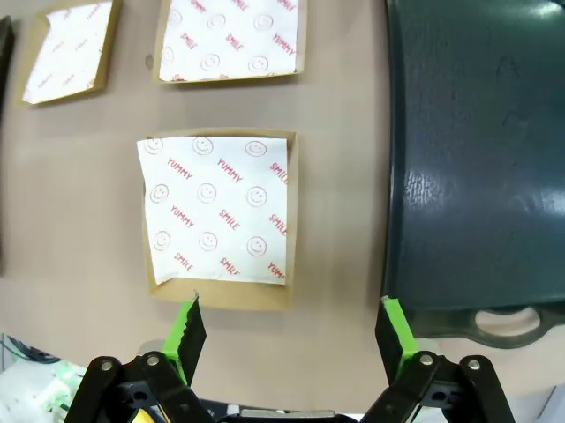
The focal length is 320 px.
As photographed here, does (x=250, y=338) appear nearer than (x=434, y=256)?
No

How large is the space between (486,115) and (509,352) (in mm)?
251

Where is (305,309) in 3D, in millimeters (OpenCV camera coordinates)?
(20, 84, 285)

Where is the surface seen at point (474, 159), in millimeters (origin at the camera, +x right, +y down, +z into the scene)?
(169, -51, 245)

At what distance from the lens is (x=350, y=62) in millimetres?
255

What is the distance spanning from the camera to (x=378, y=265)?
0.898 ft

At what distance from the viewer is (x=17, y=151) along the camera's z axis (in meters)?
0.30

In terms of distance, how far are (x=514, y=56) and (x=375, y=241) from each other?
0.24 meters

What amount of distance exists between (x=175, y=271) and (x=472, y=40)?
36.2 cm

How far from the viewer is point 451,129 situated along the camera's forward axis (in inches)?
9.62

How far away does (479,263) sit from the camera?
0.26 metres

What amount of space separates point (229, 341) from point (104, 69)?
1.004 feet

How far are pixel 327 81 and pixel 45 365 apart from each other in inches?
27.70

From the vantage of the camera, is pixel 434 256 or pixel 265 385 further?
pixel 265 385

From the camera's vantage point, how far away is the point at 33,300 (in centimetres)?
32.6

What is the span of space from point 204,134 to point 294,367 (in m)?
0.23

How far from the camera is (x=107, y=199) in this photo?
0.29 metres

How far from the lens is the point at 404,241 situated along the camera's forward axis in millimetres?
260

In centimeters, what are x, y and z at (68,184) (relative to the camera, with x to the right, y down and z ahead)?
(-23.8, -3.7, 29.9)

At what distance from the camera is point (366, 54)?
0.25 meters
